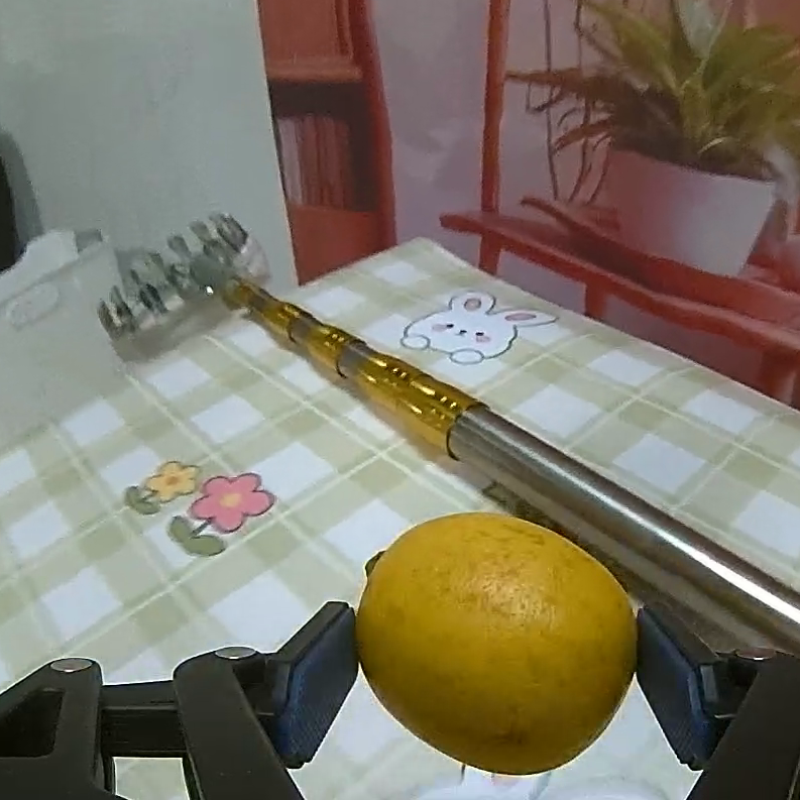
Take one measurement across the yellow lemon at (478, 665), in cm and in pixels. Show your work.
Actual size ≈ 4.5 cm
Endpoints: (433, 749), (551, 531)
Size in the image = √((551 − 433)² + (749 − 531)²) = 248 px
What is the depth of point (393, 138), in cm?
71.5
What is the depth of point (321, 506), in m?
0.347
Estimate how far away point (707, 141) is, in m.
0.523
